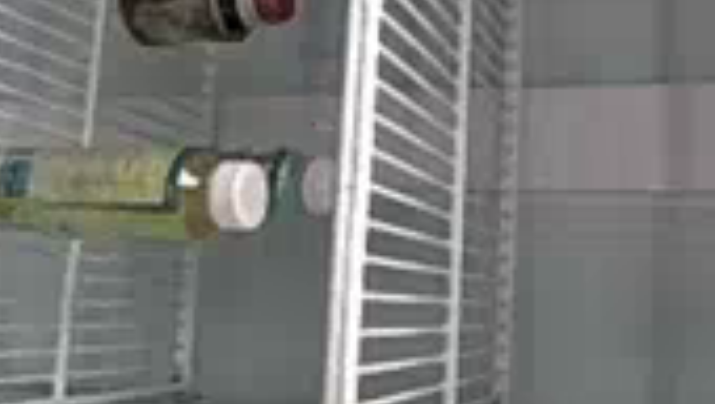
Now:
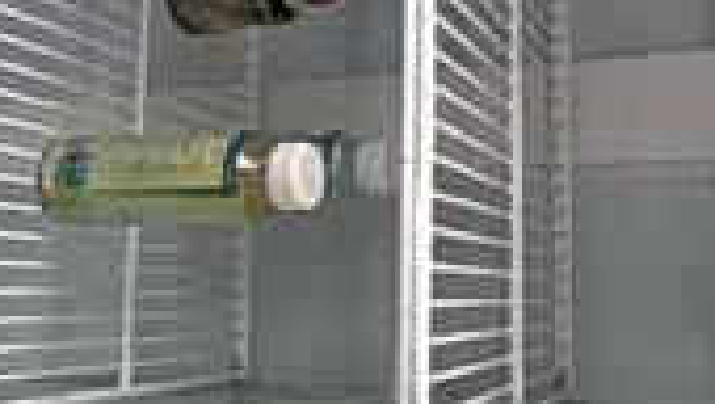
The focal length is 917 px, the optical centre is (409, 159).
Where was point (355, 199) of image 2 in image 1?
[302, 217]
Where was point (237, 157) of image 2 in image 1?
[180, 174]
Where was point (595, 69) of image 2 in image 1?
[546, 97]
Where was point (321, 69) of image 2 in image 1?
[275, 85]
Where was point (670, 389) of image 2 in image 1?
out of view
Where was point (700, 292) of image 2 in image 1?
[638, 324]
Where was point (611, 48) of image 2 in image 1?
[563, 79]
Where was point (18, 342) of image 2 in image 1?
out of view
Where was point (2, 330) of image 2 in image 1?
out of view
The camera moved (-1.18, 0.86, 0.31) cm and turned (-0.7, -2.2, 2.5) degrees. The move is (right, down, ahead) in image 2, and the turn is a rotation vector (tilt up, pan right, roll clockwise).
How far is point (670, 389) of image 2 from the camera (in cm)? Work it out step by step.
Same point in image 1: out of view, so can't triangulate
Estimated depth ≈ 69.0 cm
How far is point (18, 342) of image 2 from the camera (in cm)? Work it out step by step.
Same point in image 1: out of view, so can't triangulate
Estimated depth ≈ 57.3 cm
